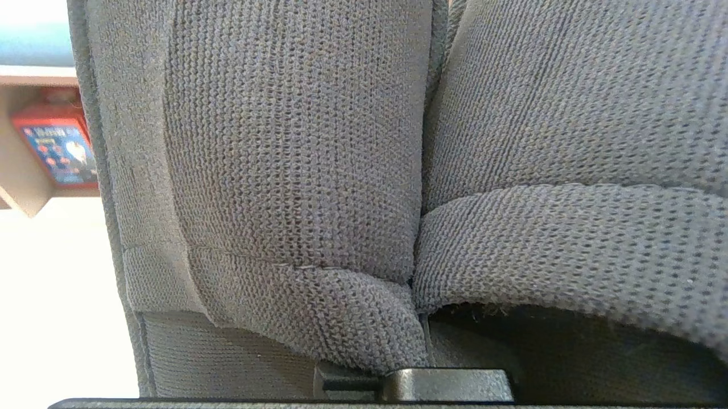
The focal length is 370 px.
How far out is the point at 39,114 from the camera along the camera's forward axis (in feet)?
2.52

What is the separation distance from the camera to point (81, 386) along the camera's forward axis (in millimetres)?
655

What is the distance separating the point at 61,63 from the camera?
595mm

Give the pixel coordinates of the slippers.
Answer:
(296,170)
